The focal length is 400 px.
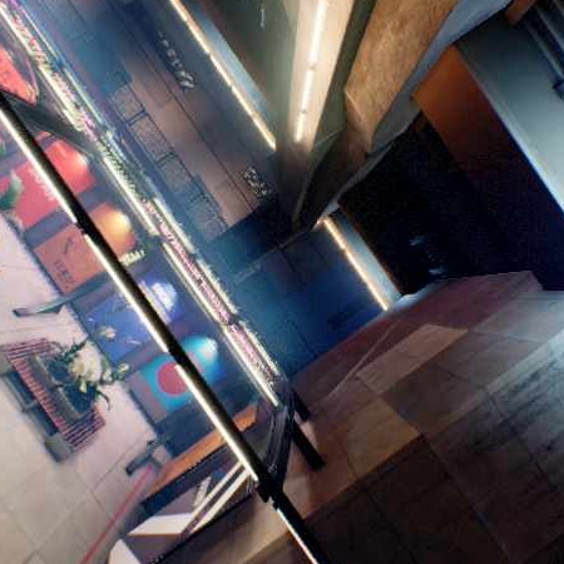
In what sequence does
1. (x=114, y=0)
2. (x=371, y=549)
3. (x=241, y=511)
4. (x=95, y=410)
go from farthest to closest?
(x=114, y=0) > (x=95, y=410) > (x=241, y=511) > (x=371, y=549)

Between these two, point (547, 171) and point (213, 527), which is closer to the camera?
point (547, 171)

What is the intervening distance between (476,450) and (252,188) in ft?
120

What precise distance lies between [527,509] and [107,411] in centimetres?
1482

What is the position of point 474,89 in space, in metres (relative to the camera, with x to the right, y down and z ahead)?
(3.86, -3.85, 8.09)

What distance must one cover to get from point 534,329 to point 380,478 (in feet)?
15.1

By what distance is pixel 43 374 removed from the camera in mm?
12951

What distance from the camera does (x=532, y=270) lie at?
32.5ft

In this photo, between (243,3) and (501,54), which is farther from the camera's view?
(243,3)

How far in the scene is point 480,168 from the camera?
9.35 meters

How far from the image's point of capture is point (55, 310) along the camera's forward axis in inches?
689

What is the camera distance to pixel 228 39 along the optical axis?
20629 millimetres

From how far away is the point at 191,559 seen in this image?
28.9 feet

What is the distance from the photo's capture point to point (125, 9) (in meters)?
40.9

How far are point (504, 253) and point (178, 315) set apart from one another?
14.0 meters

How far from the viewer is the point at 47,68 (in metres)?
9.09

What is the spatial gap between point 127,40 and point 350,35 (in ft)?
136

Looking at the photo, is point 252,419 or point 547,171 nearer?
point 547,171

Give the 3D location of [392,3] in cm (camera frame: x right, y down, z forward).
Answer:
(203, -507, 742)

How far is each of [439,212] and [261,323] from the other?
371 inches

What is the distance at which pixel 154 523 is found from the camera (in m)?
9.73

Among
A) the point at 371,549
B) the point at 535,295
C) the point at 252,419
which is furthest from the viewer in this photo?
the point at 252,419

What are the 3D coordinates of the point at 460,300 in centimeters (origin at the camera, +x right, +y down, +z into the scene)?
(612, 64, 1363)
